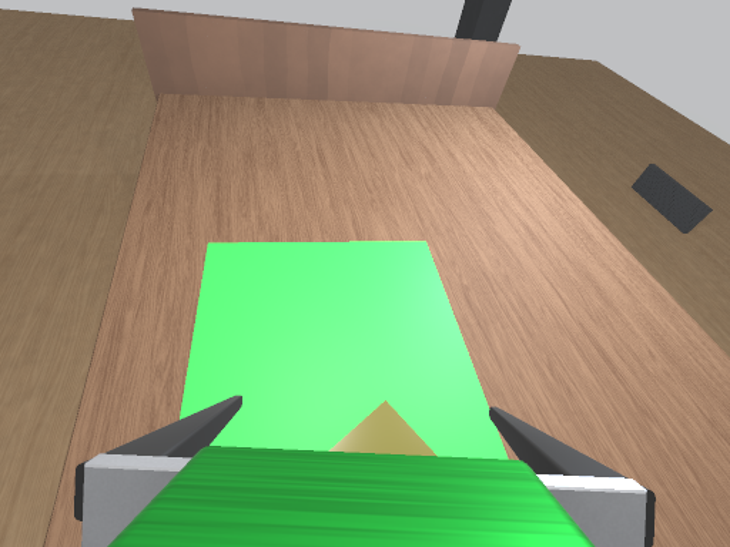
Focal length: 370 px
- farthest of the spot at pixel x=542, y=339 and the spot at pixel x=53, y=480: spot at pixel x=53, y=480
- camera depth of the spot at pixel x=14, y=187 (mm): 1874
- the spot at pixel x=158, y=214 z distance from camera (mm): 593
